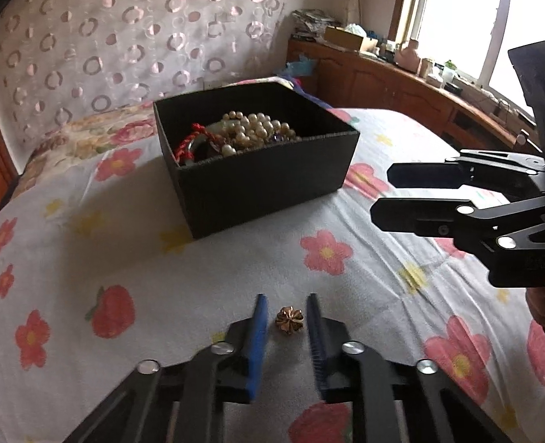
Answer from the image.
Input: What's the 3D distance the black box at <256, 157> to point <346, 358>?
Output: That's roughly 4.2 inches.
Input: which is deeper point <299, 402> or the small gold bead at <289, 319>
Output: The more distant is the small gold bead at <289, 319>.
